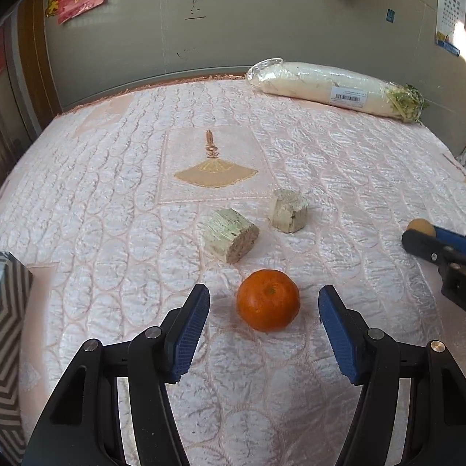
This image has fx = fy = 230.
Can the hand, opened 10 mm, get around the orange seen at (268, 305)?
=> no
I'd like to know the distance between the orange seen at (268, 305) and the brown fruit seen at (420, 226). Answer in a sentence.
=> In the real scene, the orange seen at (268, 305) and the brown fruit seen at (420, 226) are separated by 142 mm, point to point.
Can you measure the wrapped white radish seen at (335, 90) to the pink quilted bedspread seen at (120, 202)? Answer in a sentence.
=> The distance from the wrapped white radish seen at (335, 90) to the pink quilted bedspread seen at (120, 202) is 332 mm.
